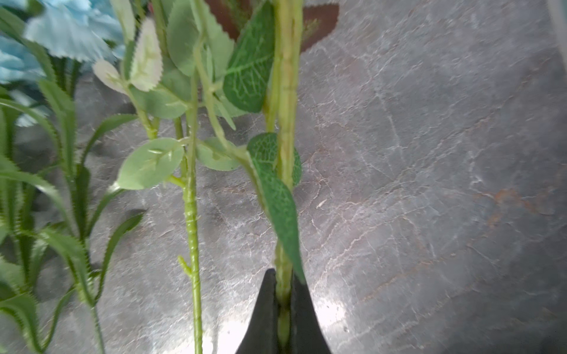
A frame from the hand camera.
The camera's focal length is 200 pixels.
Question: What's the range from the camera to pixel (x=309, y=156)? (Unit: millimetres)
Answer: 144 mm

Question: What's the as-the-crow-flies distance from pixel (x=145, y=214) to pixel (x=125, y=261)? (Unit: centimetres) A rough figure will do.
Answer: 3 cm

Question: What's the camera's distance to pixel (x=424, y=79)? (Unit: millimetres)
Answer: 145 mm

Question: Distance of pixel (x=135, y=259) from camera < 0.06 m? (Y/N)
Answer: N

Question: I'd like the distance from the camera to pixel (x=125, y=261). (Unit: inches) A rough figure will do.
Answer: 6 in

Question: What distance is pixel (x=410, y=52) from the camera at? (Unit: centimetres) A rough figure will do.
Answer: 15 cm

